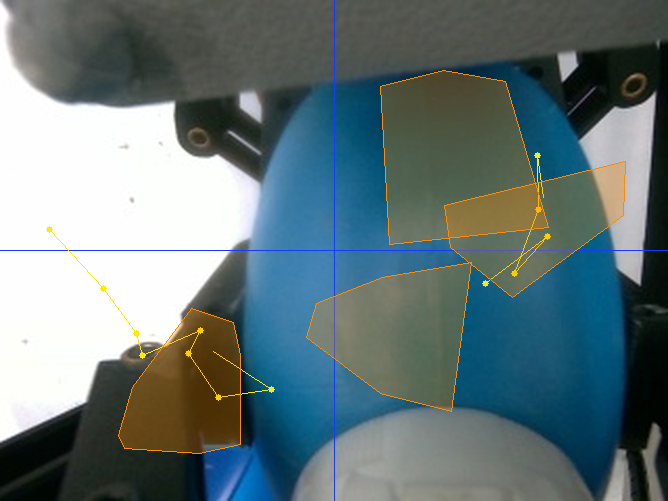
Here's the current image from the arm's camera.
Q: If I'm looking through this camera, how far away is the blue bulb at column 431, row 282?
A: roughly 63 mm
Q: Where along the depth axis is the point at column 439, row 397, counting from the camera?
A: roughly 63 mm
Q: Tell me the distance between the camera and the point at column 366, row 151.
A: roughly 67 mm
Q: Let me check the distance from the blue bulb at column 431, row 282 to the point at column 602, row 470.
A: roughly 40 mm
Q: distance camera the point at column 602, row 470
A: roughly 66 mm
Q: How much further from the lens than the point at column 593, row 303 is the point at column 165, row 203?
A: roughly 217 mm
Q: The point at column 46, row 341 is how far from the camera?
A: roughly 337 mm
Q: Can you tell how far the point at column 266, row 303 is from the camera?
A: roughly 72 mm
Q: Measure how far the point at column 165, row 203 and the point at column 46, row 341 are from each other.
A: roughly 150 mm
